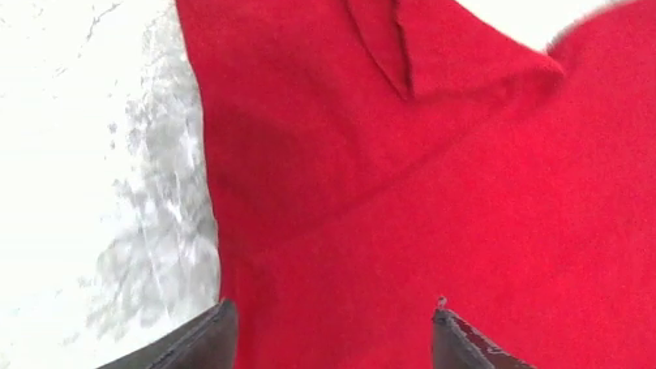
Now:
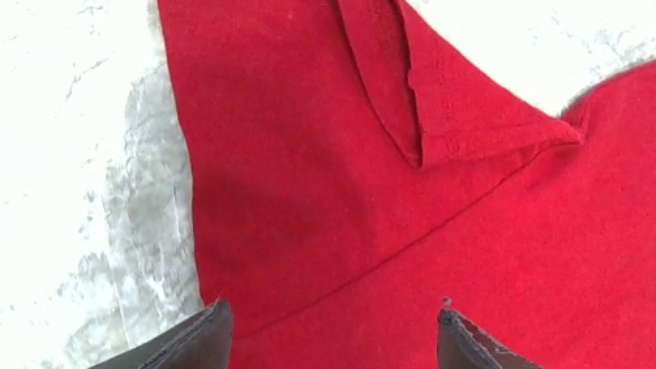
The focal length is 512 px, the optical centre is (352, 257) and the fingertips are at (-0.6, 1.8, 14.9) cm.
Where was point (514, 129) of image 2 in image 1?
[499, 63]
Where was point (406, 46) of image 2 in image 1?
out of view
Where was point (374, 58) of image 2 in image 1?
out of view
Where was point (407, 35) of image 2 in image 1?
out of view
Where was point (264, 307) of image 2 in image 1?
[271, 227]
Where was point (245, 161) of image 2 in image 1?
[249, 95]
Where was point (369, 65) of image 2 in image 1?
[359, 4]
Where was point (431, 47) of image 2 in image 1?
out of view
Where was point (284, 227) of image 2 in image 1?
[287, 156]
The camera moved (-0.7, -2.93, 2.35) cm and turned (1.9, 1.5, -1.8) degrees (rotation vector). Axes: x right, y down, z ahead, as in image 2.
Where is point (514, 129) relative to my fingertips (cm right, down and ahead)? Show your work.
Match in image 1: (499, 63)
Lens distortion: small
Without the rotation = (499, 63) rotated by (-1.9, -1.5, 1.8) degrees = (489, 88)
Disparity in y = 88 − 129 = -41 px
Pixels from centre = 88 − 257 = -169 px
Depth = (focal length × move down − pixels from centre × move ahead) ÷ disparity = (512 × (-2.93) − (-169) × 2.35) ÷ (-41) = (-1500.16 − (-397.15)) ÷ (-41) = -1103.01 ÷ (-41) = 26.9 cm
Right of the camera = (x − centre x) × depth ÷ focal length = (514 − 352) × 26.9 ÷ 512 = 8.5 cm
Down from the camera = (y − centre y) × depth ÷ focal length = (129 − 257) × 26.9 ÷ 512 = -6.7 cm
From the fingertips = (right, down, depth) − fingertips = (8.5, -6.7, 26.9) − (-0.6, 1.8, 14.9) = (9.1, -8.5, 12.0) cm
Would closing now pinch that exact spot? no
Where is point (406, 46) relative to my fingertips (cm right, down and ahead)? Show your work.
Match in image 1: out of view, so can't triangulate
Depth by eye ≈ 23.7 cm
Right of the camera = (x − centre x) × depth ÷ focal length = (406 − 352) × 23.7 ÷ 512 = 2.5 cm
Down from the camera = (y − centre y) × depth ÷ focal length = (46 − 257) × 23.7 ÷ 512 = -9.8 cm
From the fingertips = (right, down, depth) − fingertips = (2.5, -9.8, 23.7) − (-0.6, 1.8, 14.9) = (3.1, -11.6, 8.8) cm
Would closing now pinch that exact spot? no
